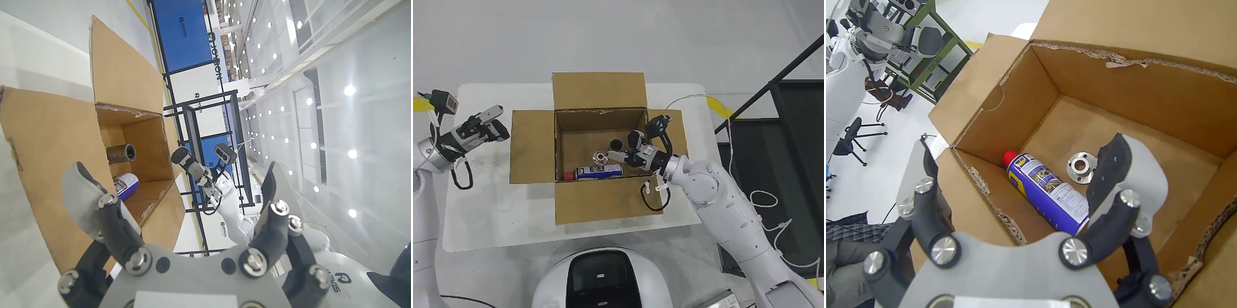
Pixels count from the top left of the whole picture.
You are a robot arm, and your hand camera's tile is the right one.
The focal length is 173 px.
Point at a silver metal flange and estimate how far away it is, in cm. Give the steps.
Position in the image: (1079, 166)
Edge pixels: (1075, 182), (1085, 152)
Apparent size = sqrt((1085 - 1075)^2 + (182 - 152)^2) = 32 px
Actual size ≈ 5.8 cm
Distance = focal length * actual size / apparent size = 173 * 5.8 / 32 = 31.4 cm
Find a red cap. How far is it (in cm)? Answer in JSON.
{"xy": [1010, 157], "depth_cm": 34.6}
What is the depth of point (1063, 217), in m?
0.235
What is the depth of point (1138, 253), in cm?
6.9
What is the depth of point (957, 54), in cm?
185.0
